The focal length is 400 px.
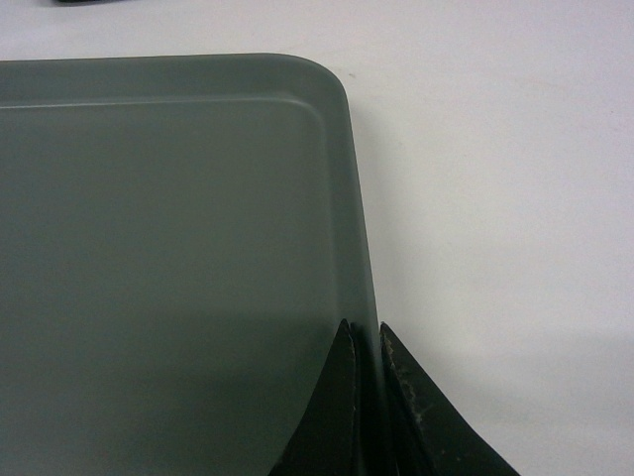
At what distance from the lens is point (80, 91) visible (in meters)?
0.168

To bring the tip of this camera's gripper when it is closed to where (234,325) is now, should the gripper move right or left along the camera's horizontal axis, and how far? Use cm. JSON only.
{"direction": "left", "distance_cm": 3.4}

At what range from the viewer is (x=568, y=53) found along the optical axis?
204 mm

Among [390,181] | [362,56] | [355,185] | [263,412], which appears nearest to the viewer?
[263,412]

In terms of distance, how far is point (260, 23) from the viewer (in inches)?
9.34

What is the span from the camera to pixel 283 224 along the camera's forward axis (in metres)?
0.135

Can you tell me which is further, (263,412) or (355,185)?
(355,185)

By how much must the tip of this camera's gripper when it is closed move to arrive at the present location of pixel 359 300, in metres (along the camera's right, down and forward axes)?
(0.001, -0.008, 0.006)

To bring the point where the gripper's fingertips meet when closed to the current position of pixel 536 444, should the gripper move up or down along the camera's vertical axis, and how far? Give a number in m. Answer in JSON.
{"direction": "down", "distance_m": 0.027}

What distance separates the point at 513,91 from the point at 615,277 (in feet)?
0.335

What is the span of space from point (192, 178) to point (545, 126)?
0.151 meters

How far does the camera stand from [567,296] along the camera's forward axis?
0.126 m

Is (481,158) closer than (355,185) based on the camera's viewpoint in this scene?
No

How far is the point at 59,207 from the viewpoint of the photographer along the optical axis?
0.139 metres

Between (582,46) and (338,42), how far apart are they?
129mm

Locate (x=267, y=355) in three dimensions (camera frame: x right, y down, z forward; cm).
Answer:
(-1.5, 3.0, 10.9)

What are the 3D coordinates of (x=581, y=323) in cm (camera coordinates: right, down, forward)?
(7.9, 2.4, 11.9)

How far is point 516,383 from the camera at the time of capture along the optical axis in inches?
4.22

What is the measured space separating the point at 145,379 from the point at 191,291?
27 millimetres

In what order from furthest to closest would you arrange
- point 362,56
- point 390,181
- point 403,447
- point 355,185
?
1. point 362,56
2. point 390,181
3. point 355,185
4. point 403,447

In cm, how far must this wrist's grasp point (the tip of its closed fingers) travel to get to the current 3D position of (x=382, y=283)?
2.6

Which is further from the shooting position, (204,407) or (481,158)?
(481,158)

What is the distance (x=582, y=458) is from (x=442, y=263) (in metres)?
0.063

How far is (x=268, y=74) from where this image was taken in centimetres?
16.7

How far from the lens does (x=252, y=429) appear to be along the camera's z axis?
0.093m

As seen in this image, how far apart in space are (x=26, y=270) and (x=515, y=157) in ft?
0.596

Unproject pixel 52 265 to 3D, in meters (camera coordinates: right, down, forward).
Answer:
(-0.085, 0.006, 0.125)
